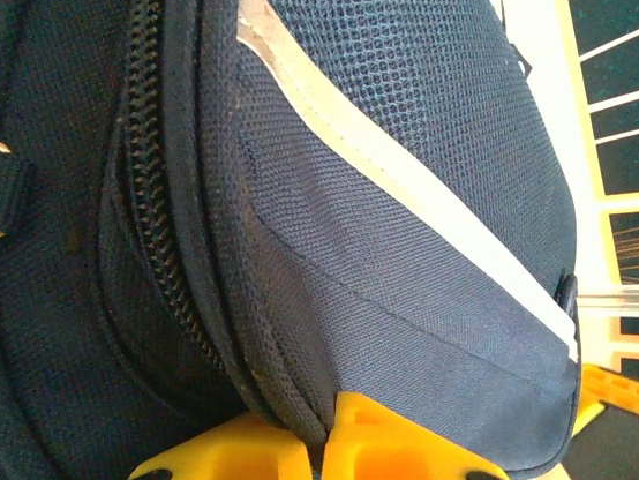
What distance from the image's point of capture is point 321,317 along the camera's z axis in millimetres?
86

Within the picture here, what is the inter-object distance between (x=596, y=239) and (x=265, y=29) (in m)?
0.79

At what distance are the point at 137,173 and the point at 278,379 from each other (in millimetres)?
37

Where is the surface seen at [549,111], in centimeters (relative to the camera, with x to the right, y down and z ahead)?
(27.6, -15.4, 55.3)

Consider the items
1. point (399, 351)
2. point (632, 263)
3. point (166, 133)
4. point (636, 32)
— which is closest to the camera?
point (166, 133)

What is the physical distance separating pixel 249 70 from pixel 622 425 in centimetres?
23.0

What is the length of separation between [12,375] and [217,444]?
0.122ft

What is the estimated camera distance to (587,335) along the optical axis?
82.4 cm

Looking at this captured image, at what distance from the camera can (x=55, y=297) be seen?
7.6cm

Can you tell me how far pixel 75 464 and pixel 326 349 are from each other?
0.05 meters

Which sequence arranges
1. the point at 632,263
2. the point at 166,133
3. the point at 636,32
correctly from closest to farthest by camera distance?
1. the point at 166,133
2. the point at 636,32
3. the point at 632,263

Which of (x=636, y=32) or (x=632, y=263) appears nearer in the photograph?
(x=636, y=32)

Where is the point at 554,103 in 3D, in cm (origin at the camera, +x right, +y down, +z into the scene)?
(27.6, -16.1, 54.1)

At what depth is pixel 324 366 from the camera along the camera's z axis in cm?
8.5

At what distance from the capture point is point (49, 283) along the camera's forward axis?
7.6 cm

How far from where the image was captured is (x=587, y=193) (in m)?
0.65

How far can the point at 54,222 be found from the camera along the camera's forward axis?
75 millimetres

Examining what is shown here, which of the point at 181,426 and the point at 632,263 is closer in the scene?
the point at 181,426

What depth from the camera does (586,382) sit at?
0.752 feet

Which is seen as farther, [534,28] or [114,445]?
[534,28]

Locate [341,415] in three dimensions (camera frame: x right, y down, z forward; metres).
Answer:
(0.004, 0.031, 0.080)

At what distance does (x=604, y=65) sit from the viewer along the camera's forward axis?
49.0cm
